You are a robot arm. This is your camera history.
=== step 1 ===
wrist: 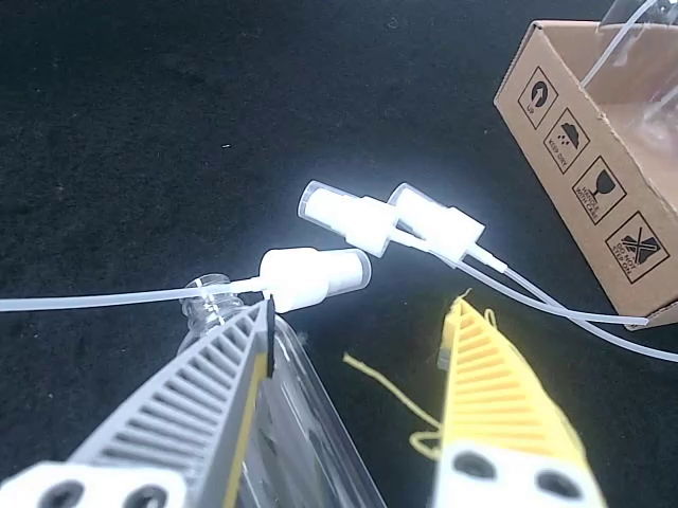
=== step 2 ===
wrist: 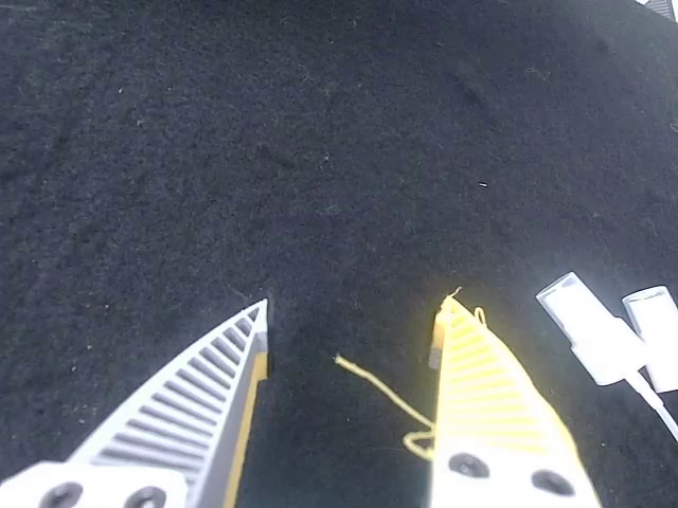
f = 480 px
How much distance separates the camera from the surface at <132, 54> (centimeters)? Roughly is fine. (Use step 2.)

19

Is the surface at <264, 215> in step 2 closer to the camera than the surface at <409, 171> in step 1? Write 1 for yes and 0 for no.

1

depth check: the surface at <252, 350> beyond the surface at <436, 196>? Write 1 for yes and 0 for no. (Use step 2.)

0

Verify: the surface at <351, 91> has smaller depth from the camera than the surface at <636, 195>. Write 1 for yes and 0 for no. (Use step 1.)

0

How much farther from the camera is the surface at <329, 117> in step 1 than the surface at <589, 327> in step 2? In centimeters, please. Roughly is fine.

8

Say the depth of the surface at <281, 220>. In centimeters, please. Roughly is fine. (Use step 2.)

18

